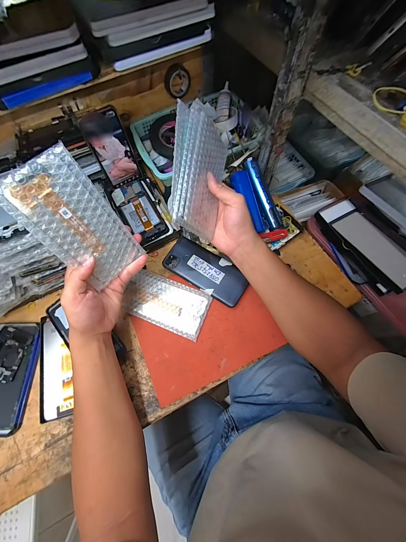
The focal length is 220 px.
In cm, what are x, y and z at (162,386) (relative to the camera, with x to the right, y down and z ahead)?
(-6.6, 18.8, 36.7)

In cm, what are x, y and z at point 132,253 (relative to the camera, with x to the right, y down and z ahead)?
(-10.8, -2.7, 33.7)

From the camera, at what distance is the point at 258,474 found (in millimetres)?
332

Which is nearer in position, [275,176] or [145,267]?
[145,267]

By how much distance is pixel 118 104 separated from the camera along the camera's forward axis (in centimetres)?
47.4

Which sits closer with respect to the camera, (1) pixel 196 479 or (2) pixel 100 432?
(2) pixel 100 432

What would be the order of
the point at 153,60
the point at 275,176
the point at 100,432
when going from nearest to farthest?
1. the point at 100,432
2. the point at 153,60
3. the point at 275,176

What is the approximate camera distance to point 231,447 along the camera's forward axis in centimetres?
42.3

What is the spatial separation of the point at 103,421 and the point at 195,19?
60.6 centimetres

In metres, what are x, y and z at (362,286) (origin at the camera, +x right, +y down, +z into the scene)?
(0.316, 0.030, 0.455)

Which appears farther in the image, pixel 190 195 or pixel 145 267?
pixel 145 267

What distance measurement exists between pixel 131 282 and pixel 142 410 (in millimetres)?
216

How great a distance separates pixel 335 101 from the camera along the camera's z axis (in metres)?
0.307

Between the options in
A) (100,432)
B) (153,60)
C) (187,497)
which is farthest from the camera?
(187,497)

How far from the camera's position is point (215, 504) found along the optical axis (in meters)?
0.331

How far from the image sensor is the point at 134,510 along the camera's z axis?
0.274m

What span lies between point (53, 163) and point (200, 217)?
19.1 centimetres

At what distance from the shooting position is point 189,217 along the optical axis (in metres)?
0.311

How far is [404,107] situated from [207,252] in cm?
32.7

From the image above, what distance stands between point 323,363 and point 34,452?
458 mm

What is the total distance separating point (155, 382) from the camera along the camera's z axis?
0.370 m

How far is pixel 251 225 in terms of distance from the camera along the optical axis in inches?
13.92

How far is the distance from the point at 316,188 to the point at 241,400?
57.5 cm
